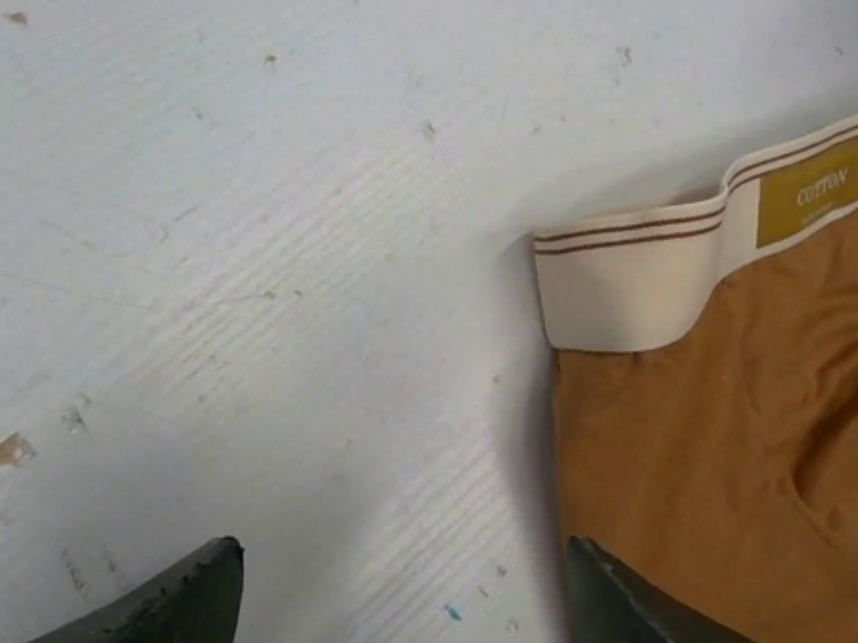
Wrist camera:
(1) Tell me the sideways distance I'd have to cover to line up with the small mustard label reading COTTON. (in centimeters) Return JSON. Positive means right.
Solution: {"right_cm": 13.3}
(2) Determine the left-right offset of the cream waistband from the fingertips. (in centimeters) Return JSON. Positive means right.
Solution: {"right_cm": 5.8}
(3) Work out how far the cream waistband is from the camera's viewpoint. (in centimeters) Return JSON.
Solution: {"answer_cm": 20.2}
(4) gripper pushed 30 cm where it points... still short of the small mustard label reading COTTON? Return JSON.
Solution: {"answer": false}
